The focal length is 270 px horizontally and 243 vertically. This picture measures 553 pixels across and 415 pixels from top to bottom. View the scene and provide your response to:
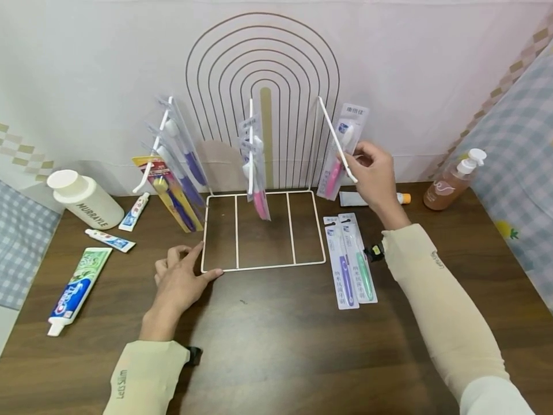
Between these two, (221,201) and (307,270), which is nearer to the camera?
(307,270)

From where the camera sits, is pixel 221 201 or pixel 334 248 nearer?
pixel 334 248

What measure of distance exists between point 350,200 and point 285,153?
0.700 ft

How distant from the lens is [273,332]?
1.627 feet

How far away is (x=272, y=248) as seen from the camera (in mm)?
600

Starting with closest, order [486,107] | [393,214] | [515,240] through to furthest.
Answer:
[393,214]
[486,107]
[515,240]

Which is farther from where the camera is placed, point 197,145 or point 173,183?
point 197,145

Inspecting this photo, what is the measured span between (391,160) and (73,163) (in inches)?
24.66

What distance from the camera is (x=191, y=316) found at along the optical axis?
0.526 metres

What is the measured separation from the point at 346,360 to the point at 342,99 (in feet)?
1.631

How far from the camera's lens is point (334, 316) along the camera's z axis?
1.688 ft

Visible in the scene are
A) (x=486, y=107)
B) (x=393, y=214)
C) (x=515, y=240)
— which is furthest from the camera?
(x=515, y=240)

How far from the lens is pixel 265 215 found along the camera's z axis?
53.7cm

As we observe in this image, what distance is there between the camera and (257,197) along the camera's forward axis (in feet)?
1.581

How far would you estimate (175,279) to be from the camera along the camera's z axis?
0.484m

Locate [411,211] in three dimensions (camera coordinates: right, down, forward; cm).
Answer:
(34.9, 1.0, 67.8)

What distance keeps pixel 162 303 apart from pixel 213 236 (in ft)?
0.660

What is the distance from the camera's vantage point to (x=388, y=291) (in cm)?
54.0

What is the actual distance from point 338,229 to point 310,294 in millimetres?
173

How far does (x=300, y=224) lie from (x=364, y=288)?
207 mm

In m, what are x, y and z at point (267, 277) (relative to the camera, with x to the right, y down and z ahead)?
(-0.018, 0.158, 0.566)

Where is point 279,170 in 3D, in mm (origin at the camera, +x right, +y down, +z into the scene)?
(9, -95, 634)

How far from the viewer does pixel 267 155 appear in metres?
0.590
